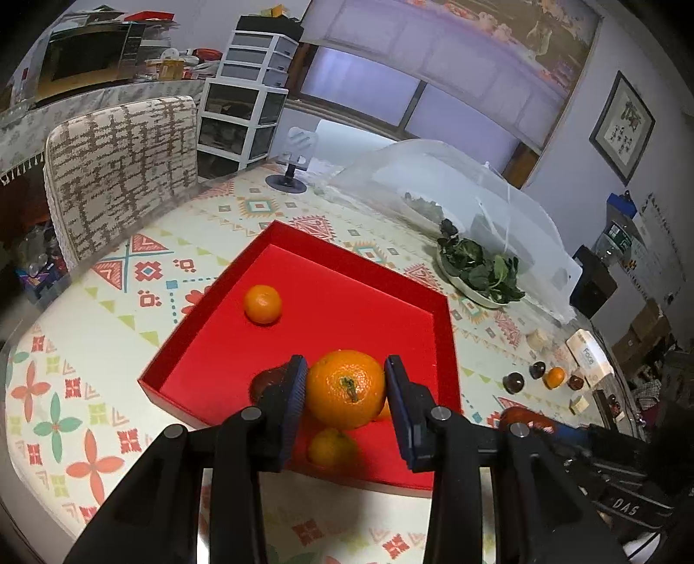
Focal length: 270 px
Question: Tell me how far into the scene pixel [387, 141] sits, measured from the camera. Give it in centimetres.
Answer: Around 84.4cm

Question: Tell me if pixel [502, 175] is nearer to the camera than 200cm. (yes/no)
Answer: Yes

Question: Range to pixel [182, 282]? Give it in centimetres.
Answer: Around 22.7cm

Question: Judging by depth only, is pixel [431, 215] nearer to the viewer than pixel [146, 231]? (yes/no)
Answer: No

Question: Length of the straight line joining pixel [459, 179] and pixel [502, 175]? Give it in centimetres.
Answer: Around 115.9cm

